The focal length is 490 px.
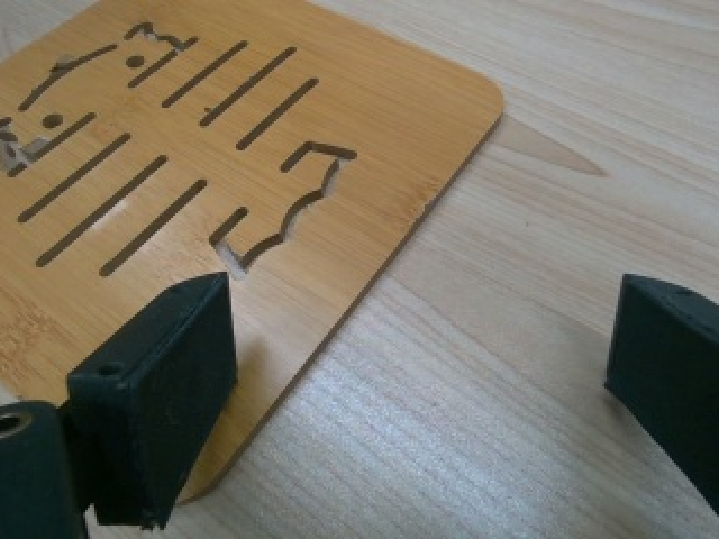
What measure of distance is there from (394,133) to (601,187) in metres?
0.057

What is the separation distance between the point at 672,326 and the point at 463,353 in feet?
0.145

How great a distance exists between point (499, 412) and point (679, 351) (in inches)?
1.55

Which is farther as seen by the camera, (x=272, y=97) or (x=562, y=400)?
(x=272, y=97)

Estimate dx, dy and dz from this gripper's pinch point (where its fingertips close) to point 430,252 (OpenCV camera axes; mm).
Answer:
(4, -11, 7)

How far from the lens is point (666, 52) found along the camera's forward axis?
15.2 cm

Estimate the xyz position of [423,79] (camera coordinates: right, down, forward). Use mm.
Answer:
(19, -57, 146)

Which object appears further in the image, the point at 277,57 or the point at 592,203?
the point at 277,57

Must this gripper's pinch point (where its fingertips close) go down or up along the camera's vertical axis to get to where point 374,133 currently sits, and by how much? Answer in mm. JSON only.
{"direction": "up", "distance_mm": 44}

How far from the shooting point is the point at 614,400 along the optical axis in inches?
3.92

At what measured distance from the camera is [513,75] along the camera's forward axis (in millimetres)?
150

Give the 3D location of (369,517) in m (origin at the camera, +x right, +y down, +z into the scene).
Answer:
(0.002, 0.047, 0.091)

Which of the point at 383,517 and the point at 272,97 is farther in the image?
the point at 272,97

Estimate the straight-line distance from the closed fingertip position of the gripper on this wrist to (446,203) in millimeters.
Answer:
29

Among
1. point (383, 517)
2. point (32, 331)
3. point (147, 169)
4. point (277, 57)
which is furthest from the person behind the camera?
point (277, 57)

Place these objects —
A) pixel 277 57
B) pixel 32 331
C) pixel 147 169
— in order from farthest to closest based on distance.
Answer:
1. pixel 277 57
2. pixel 147 169
3. pixel 32 331

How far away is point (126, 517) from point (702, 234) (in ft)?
0.441

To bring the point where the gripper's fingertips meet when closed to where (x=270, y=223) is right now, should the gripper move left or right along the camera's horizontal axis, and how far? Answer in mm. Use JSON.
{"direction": "left", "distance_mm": 36}

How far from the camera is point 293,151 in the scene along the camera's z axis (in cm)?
13.4

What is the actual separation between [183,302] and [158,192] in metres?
0.063

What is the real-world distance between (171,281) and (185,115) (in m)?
0.054

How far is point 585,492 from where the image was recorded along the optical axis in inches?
3.60

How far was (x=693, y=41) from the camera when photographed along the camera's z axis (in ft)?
0.507

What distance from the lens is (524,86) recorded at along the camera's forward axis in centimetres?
14.7

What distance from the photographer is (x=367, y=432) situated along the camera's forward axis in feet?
0.325

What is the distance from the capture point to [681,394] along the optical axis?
0.228 feet

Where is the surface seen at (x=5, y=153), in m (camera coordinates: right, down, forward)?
(-0.098, -0.032, 0.139)
